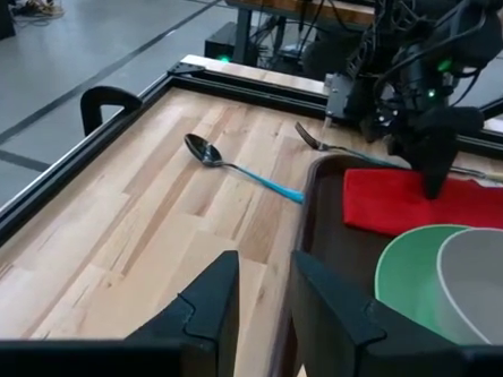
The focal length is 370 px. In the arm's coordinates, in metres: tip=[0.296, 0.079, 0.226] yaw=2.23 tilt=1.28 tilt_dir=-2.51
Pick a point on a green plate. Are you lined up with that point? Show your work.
Green plate: at (406, 277)
Going straight down, the gripper lands: below the picture
Offset right in the picture ≈ 0.189 m
Offset up in the picture ≈ 0.194 m
Picture right, in the arm's axes = (cos(yaw), sin(yaw)) = (cos(2.23), sin(2.23)) = (-0.612, 0.790)
Picture up, in the arm's axes = (-sin(yaw), cos(yaw)) = (-0.790, -0.612)
Move = offset right × picture right + offset up × picture up = 0.189 × (-0.612, 0.790) + 0.194 × (-0.790, -0.612) = (-0.269, 0.031) m
Target = tip + move = (0.296, 0.079) + (-0.269, 0.031) = (0.027, 0.110) m
Distance to move = √((-0.269)² + 0.031²) = 0.271 m
Lined up (within 0.02 m)? 0.271 ≥ 0.02, so no
